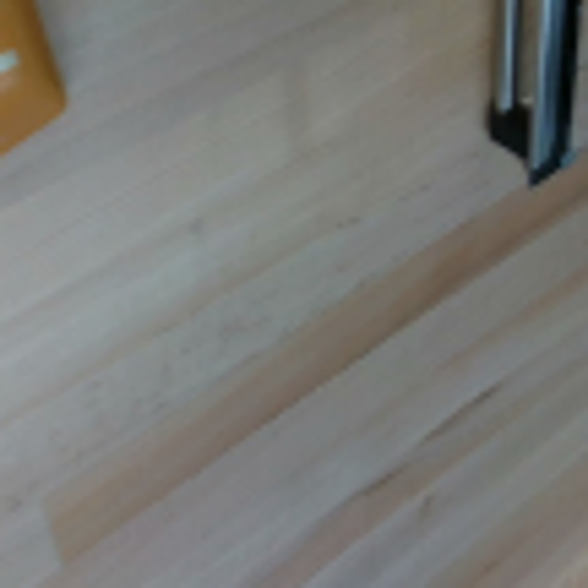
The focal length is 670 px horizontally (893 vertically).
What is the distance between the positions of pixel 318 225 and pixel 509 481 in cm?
26.5

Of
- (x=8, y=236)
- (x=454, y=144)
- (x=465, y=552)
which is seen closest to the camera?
(x=8, y=236)

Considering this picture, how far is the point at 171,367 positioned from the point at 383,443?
0.532 ft

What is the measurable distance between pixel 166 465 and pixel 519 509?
1.037 feet

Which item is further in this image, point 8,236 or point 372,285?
point 372,285

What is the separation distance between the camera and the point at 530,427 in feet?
1.686

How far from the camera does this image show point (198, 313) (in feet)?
1.107

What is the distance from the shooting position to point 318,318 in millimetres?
377

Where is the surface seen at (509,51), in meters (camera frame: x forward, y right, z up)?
(0.359, 0.114, 0.096)

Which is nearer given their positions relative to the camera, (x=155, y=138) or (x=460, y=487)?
(x=155, y=138)

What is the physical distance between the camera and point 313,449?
0.409m

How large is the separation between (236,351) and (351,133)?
10.4 centimetres

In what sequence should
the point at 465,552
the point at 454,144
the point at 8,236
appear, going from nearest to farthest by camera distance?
the point at 8,236 → the point at 454,144 → the point at 465,552

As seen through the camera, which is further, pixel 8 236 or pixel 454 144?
pixel 454 144

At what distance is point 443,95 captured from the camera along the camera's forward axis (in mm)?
367

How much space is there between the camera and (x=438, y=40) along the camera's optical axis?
0.353 m

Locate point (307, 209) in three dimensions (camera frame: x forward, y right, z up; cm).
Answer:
(34.9, 0.7, 3.3)

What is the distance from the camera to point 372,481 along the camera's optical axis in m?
0.447

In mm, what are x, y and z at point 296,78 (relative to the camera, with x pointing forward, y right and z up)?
(321, 1, 77)

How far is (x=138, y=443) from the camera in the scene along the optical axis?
34.6cm

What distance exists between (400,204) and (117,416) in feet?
0.574

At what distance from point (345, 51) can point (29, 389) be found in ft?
0.626

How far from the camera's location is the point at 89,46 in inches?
10.67
